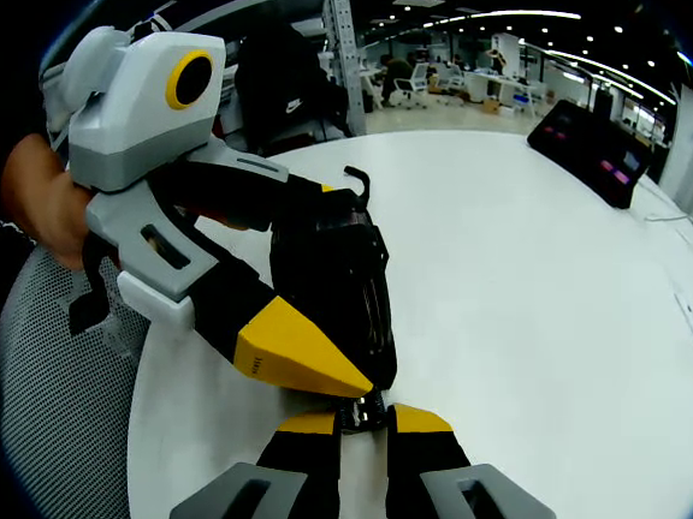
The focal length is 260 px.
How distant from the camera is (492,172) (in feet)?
0.940

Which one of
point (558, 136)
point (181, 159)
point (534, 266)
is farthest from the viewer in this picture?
point (558, 136)

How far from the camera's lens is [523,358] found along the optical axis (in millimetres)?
123

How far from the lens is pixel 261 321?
0.259 ft

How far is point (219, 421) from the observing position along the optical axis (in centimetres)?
12.8

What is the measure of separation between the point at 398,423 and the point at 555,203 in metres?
0.302

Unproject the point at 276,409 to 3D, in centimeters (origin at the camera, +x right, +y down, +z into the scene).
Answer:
(-4.5, 9.0, 13.2)

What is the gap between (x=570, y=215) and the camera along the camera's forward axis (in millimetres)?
206

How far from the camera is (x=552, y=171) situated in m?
0.284

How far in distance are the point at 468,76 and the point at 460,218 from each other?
14.477 ft

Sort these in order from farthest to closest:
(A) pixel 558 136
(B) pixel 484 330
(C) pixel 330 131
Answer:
(C) pixel 330 131 > (A) pixel 558 136 > (B) pixel 484 330

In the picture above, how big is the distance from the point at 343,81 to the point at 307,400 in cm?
112.6

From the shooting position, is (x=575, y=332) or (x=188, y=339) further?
(x=188, y=339)

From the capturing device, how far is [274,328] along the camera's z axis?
8.0cm

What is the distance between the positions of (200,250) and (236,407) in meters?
0.112

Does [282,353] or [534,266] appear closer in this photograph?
[282,353]

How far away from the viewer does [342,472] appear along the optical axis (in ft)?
0.326

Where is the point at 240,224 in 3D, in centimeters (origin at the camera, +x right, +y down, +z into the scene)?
(-7.0, -2.4, 15.7)

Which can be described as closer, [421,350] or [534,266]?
[421,350]

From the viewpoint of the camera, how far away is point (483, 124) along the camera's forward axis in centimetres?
248.1

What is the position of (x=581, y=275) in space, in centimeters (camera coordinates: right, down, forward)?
(20.3, 0.9, 15.1)

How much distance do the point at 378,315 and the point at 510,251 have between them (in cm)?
15.3

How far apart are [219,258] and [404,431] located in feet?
0.305
